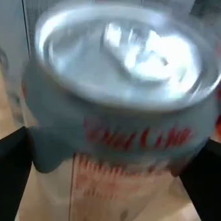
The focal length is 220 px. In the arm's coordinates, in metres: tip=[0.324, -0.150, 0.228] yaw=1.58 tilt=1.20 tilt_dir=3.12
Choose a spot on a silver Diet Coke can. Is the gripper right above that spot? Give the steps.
Silver Diet Coke can: at (124, 115)
Where the gripper would land: (106, 136)
Error right in the picture ≈ -0.003 m
Error up in the picture ≈ -0.029 m (measured in the arm's xy plane; from this camera angle, the point appears above the landing spot)
Picture right, in the arm's axes = (cos(yaw), sin(yaw)) = (cos(1.58), sin(1.58)) = (-0.009, 1.000)
Picture up, in the arm's axes = (-sin(yaw), cos(yaw)) = (-1.000, -0.009)
Move = error right × picture right + error up × picture up = -0.003 × (-0.009, 1.000) + (-0.029) × (-1.000, -0.009) = (0.029, -0.003) m
Target = tip + move = (0.324, -0.150) + (0.029, -0.003) = (0.353, -0.153) m
Distance to move = √(0.029² + (-0.003)²) = 0.029 m
Lined up (within 0.02 m)? 0.029 ≥ 0.02, so no
